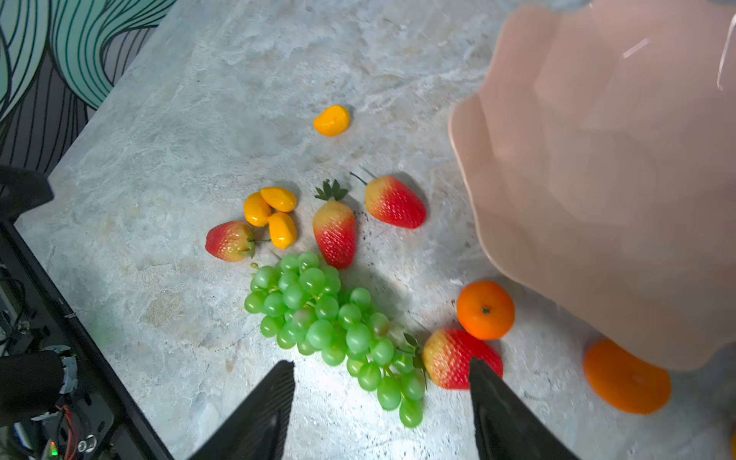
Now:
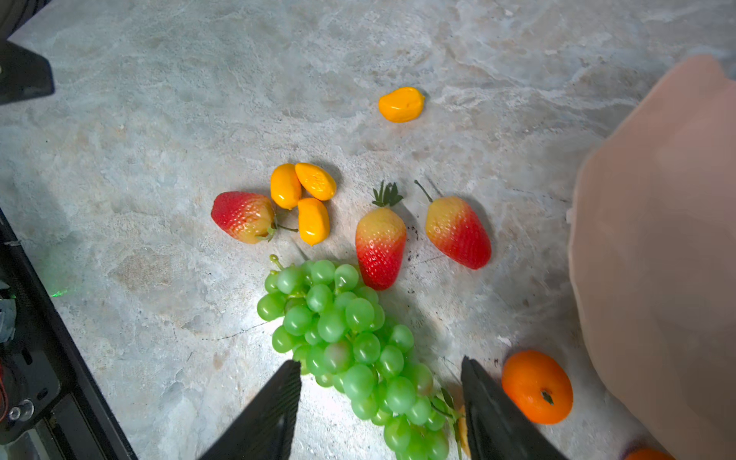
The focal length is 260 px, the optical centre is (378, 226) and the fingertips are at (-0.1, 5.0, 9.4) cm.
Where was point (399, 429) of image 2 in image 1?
[370, 372]
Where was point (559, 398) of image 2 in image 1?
[499, 311]
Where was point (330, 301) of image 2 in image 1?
[296, 281]
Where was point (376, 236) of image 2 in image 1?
[326, 223]
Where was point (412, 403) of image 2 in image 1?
[372, 344]
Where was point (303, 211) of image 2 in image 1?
[272, 223]
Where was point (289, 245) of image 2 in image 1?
[269, 256]
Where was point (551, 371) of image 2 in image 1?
[489, 290]
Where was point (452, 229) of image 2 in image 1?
[382, 199]
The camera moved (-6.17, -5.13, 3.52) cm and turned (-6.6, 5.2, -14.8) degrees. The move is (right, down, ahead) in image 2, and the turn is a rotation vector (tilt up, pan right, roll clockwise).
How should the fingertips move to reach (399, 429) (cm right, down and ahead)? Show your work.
In image 1: (370, 372)
Lens distortion: small
Corrected for the turn = (370, 372) rotated by (6.6, -5.2, 14.8) degrees = (316, 327)
Parallax in y = 327 − 429 = -102 px
Pixels from centre = 327 − 226 = 101 px
Depth = (focal length × move down − pixels from centre × move ahead) / parallax = (260 × (-5.13) − 101 × 3.52) / (-102) = (-1333.8 − 355.52) / (-102) = -1689.32 / (-102) = 16.6 cm
Right of the camera ≈ 1.3 cm
Down from the camera ≈ 12.2 cm
From the fingertips = (right, down, depth) − fingertips = (1.3, 12.2, 16.6) − (-0.1, 5.0, 9.4) = (1.4, 7.2, 7.2) cm
If I closed now, would that point be between the fingertips? no
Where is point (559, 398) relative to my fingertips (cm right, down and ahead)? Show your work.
In image 1: (499, 311)
Lens distortion: small
Corrected for the turn = (499, 311) rotated by (6.6, -5.2, 14.8) degrees = (448, 300)
Parallax in x = 448 − 559 = -111 px
Pixels from centre = 448 − 378 = 70 px
Depth = (focal length × move right − pixels from centre × move ahead) / parallax = (260 × (-6.17) − 70 × 3.52) / (-111) = (-1604.2 − 246.4) / (-111) = -1850.6 / (-111) = 16.7 cm
Right of the camera ≈ 11.7 cm
Down from the camera ≈ 10.4 cm
From the fingertips = (right, down, depth) − fingertips = (11.7, 10.4, 16.7) − (-0.1, 5.0, 9.4) = (11.8, 5.4, 7.3) cm
If I closed now, would that point be between the fingertips? no
